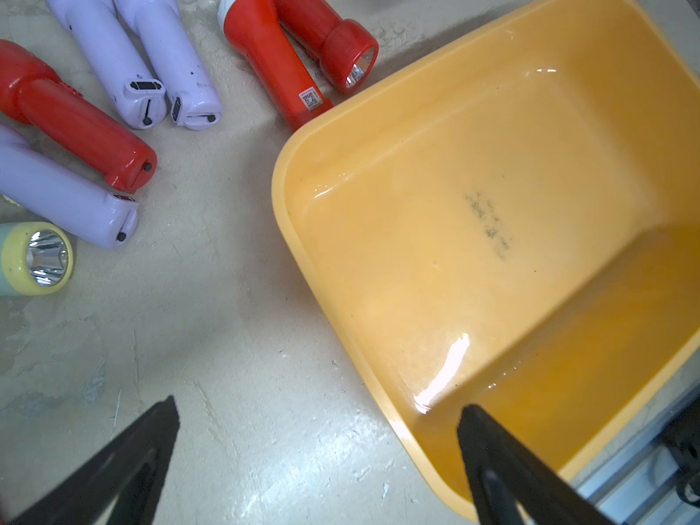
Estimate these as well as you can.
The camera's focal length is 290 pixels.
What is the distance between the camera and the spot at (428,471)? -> The depth is 6.5 in.
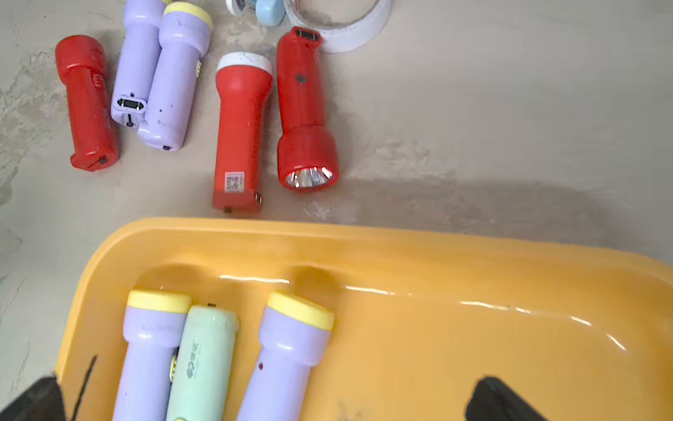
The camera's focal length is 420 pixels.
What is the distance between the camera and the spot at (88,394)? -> The depth is 10.5 in.
